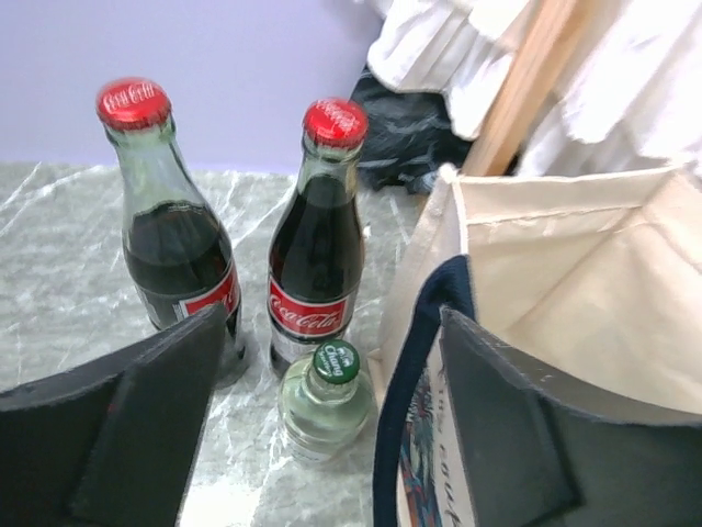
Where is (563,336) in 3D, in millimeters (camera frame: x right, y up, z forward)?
(174, -57, 348)

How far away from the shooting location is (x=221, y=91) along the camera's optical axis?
0.462 m

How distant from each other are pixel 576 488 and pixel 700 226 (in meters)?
0.240

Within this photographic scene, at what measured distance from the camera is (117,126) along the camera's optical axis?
16.8cm

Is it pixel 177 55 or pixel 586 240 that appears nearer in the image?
pixel 586 240

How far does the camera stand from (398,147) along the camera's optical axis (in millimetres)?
497

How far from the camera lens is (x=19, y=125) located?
0.474m

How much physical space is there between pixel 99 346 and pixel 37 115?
0.895 feet

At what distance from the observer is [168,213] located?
0.706 ft

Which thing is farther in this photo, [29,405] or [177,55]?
[177,55]

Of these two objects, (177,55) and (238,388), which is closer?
(238,388)

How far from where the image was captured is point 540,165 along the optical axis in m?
0.373

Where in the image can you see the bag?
(572, 276)

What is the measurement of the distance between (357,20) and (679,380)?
0.397 m

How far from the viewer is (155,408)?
0.096 meters

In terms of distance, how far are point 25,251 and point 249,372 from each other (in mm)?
269

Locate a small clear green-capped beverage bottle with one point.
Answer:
(326, 401)

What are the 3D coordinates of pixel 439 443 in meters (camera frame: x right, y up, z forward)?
(0.044, -0.086, 0.209)

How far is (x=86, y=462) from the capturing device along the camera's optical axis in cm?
7.1
